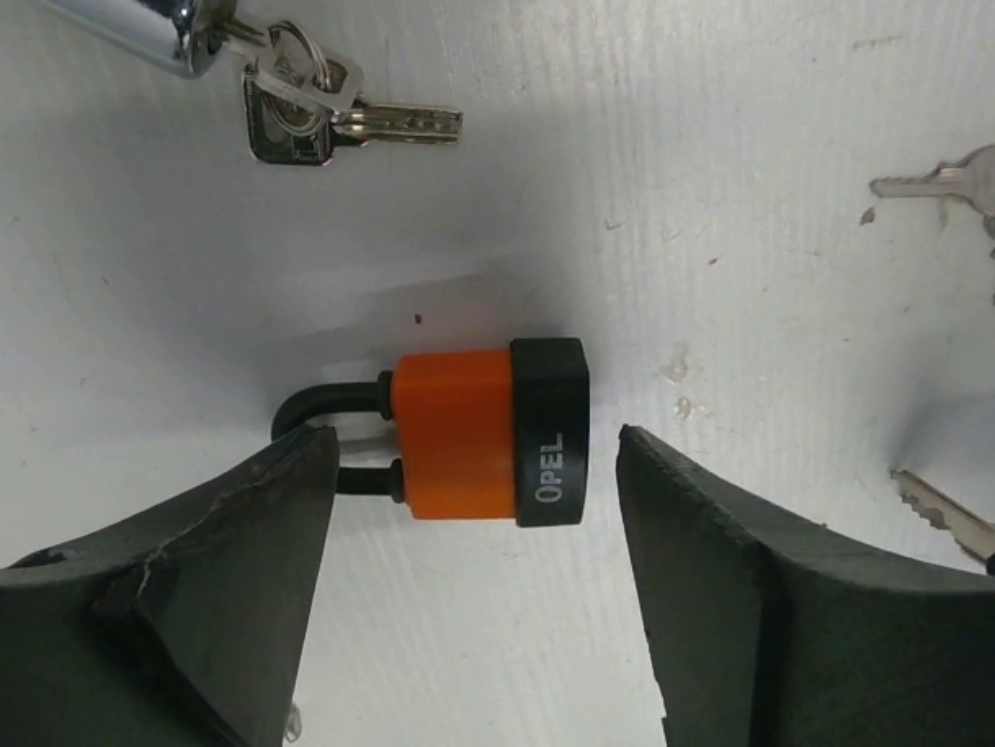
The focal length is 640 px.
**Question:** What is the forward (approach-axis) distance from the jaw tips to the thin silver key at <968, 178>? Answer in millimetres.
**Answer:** About 36 mm.

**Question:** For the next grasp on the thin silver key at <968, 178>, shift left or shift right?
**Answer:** Right.

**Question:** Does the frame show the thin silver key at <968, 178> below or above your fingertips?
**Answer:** Above.

